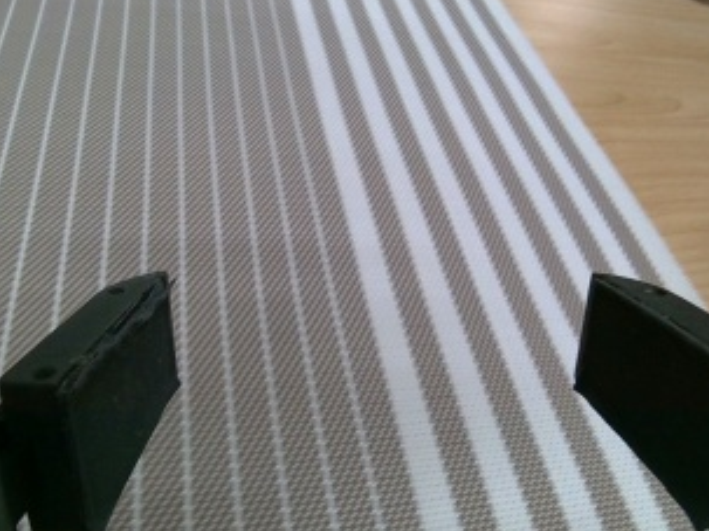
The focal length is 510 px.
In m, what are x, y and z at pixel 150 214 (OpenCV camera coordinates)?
(-0.074, -0.019, 0.182)

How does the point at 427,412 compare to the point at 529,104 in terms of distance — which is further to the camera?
the point at 529,104

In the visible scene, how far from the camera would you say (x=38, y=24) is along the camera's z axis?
229mm

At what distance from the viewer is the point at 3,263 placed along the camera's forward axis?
15.7cm

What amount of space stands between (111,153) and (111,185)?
0.057ft

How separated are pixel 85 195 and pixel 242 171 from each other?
0.059 meters

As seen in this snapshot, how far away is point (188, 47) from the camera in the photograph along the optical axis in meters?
0.244

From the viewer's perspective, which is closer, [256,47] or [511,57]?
[256,47]

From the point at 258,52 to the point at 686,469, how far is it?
0.806 feet

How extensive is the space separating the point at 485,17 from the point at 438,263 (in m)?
0.214

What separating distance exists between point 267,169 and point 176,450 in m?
0.116

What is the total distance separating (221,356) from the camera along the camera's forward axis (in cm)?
15.7

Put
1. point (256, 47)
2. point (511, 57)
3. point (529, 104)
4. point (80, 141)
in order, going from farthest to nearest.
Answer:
point (511, 57), point (529, 104), point (256, 47), point (80, 141)

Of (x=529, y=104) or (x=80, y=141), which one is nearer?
(x=80, y=141)

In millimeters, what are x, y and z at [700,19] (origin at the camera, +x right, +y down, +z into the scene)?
(274, -195, 415)

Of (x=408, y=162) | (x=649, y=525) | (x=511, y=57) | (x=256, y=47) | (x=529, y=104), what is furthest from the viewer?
(x=511, y=57)

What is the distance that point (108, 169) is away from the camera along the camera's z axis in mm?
189

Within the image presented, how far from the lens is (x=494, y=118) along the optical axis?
0.268 m

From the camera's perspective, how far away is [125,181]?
0.188 m

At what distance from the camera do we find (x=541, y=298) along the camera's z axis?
7.97 inches

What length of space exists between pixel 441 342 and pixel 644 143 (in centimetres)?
19.4

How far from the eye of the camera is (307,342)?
0.548 ft

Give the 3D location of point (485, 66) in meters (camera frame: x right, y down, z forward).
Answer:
(0.075, -0.115, 0.297)
